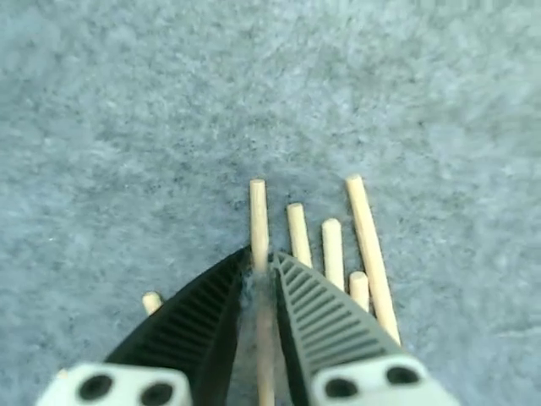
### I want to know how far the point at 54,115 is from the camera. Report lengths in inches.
4.0in

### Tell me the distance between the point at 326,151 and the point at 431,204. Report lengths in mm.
35mm

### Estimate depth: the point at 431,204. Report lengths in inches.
4.4in

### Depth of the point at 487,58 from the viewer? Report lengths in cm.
9.6cm

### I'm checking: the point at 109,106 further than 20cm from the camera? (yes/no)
No

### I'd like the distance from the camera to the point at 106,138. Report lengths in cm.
10.5cm

